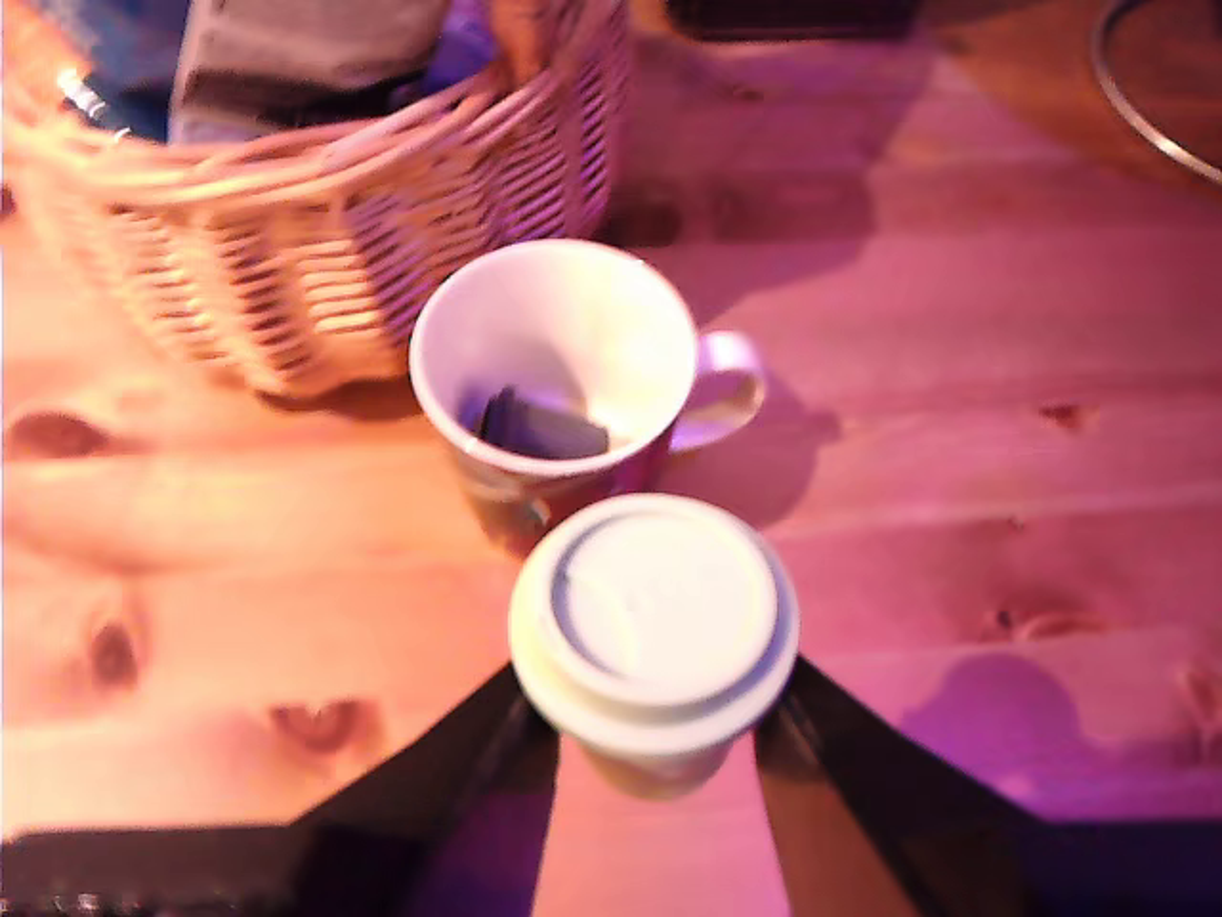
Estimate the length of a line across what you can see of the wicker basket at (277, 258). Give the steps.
True size ≈ 18.6 cm
Edges: (64, 263), (613, 168)
Size in the image = √((613 − 64)² + (263 − 168)²) = 557 px
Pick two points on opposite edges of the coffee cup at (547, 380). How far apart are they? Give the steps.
True size ≈ 8.2 cm
Edges: (443, 437), (685, 306)
Size in the image = √((685 − 443)² + (437 − 306)²) = 275 px
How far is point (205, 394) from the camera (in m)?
0.334
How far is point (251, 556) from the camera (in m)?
0.301
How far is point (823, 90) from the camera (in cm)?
44.6
